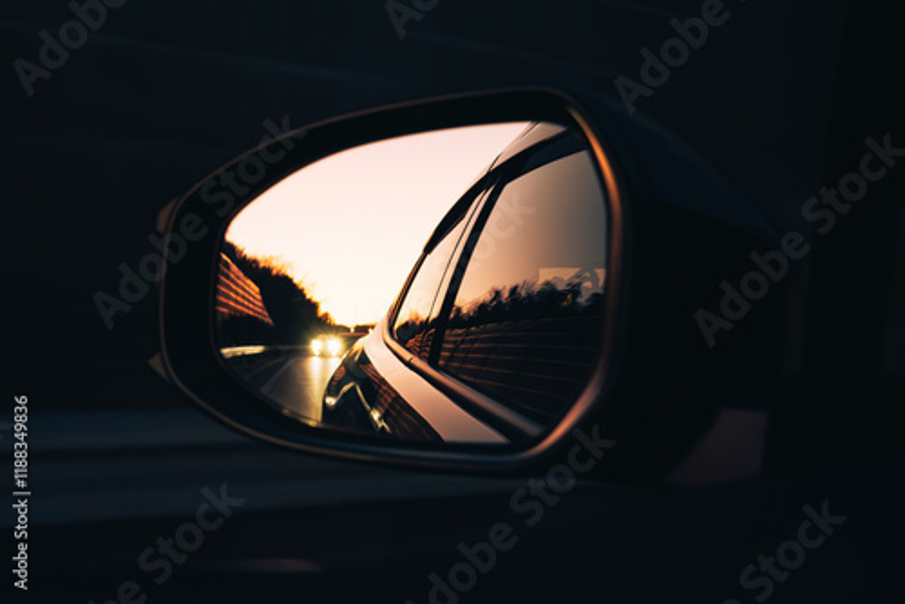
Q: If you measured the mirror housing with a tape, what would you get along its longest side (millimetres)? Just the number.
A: 240
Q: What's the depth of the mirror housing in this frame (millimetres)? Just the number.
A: 366
